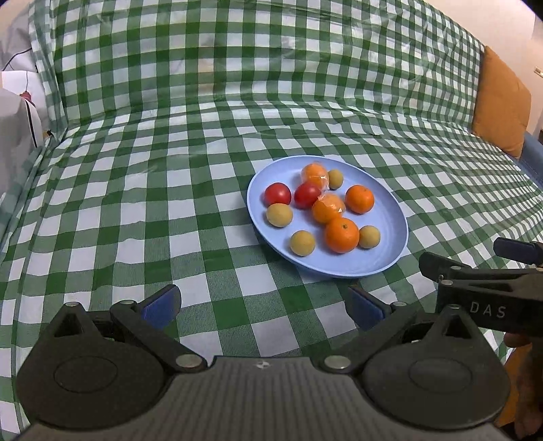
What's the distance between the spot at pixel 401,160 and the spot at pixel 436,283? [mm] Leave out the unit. 270
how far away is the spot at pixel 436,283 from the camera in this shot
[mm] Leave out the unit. 244
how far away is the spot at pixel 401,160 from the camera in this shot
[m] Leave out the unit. 0.421
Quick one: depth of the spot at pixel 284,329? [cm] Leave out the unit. 19.9
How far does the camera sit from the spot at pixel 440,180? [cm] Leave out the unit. 40.6
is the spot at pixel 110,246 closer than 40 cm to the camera yes
